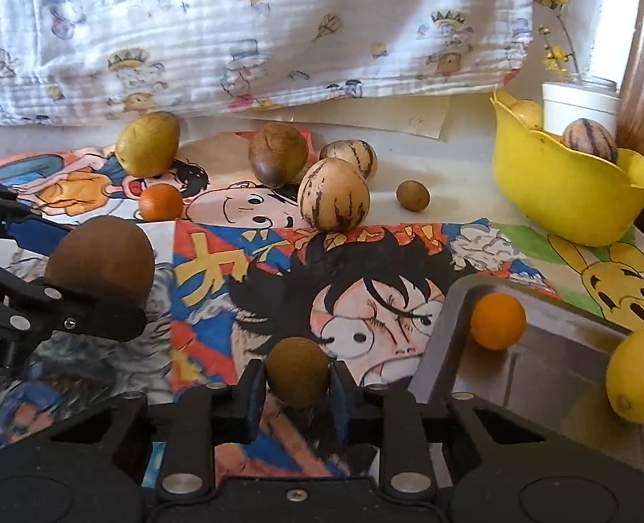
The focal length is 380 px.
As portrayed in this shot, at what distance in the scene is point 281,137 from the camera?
309 millimetres

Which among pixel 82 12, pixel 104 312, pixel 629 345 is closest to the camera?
pixel 104 312

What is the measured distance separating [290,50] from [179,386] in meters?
0.29

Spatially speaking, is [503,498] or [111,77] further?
[111,77]

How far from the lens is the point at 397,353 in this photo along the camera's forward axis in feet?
0.67

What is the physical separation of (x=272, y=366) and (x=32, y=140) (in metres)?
0.38

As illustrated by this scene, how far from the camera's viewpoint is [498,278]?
9.91 inches

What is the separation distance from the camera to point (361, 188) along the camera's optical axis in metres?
0.27

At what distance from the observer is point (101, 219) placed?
0.534 ft

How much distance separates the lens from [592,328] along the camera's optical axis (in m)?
0.22

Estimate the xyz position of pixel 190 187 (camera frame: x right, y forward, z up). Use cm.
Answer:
(-11.1, 31.8, 6.4)

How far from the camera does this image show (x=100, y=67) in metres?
0.27

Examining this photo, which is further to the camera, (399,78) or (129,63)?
(399,78)

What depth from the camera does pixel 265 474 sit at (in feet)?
0.46

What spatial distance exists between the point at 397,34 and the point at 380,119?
0.10 m

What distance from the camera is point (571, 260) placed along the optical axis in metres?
0.32

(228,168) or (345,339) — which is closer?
(345,339)

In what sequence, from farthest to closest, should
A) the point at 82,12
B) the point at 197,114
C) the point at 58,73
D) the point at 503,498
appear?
the point at 197,114 → the point at 58,73 → the point at 82,12 → the point at 503,498

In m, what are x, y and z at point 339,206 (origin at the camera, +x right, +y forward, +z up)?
(0.012, 0.267, 0.038)

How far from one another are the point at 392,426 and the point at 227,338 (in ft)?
0.44

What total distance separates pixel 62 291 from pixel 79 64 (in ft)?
0.83

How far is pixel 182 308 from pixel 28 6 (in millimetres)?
306

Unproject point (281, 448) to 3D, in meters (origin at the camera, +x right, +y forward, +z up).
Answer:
(-0.017, 0.152, -0.079)
